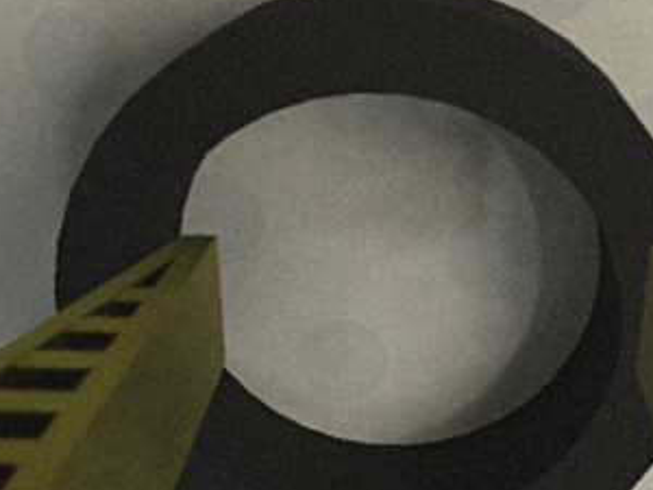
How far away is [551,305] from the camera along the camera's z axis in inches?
6.49

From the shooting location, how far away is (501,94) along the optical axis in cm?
12.7

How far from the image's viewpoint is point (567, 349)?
6.61 inches

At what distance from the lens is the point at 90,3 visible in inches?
6.08

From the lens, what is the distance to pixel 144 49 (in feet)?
0.51

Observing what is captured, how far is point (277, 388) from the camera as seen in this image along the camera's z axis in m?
0.18
